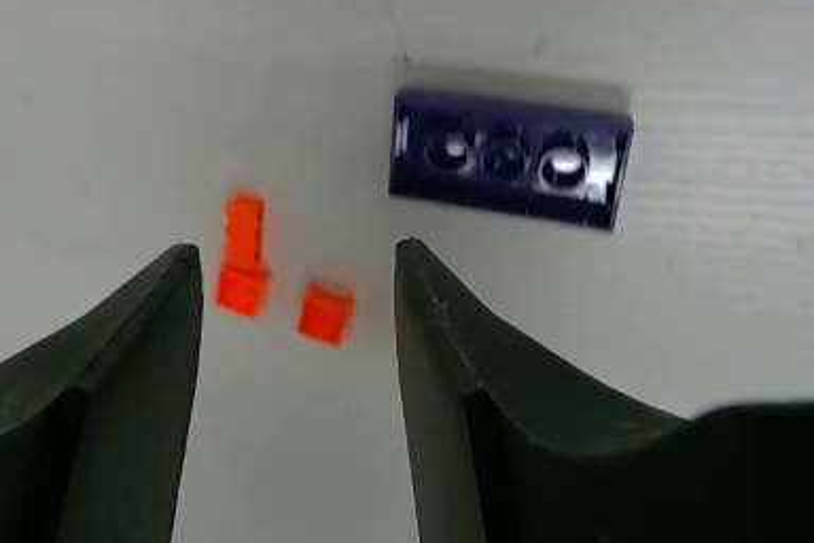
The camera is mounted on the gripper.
**What width must the gripper clear to close on the purple-blue lego at pixel x=522, y=158, in cm? Roughly is fine.**
3 cm

**Length of the purple-blue lego at pixel x=522, y=158, in cm? Roughly is fine.**
6 cm

**Please determine how far apart the purple-blue lego at pixel x=522, y=158 and the orange lego at pixel x=329, y=304 are. Report lengths in cm. Roughly is fine.**
9 cm

**farther from camera: the orange lego at pixel x=329, y=304 or the purple-blue lego at pixel x=522, y=158?**
the orange lego

